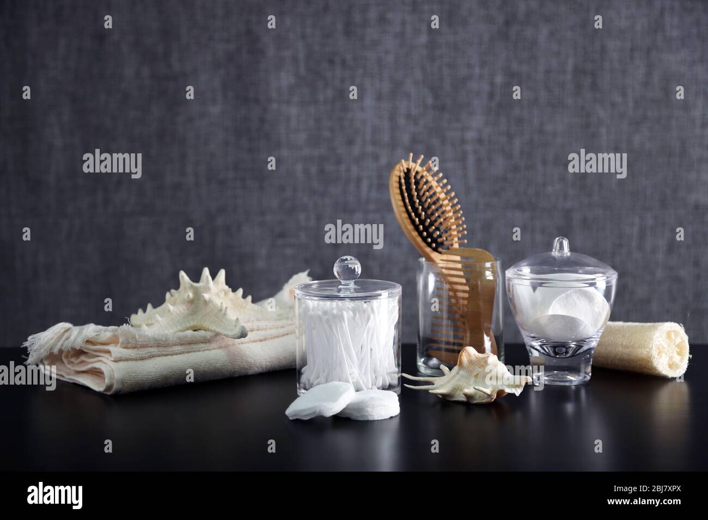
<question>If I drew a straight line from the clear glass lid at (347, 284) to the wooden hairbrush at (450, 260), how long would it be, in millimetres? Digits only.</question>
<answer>107</answer>
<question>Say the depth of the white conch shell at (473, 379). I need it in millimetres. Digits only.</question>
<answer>945</answer>
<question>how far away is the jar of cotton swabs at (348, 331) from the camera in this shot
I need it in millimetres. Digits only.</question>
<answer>942</answer>
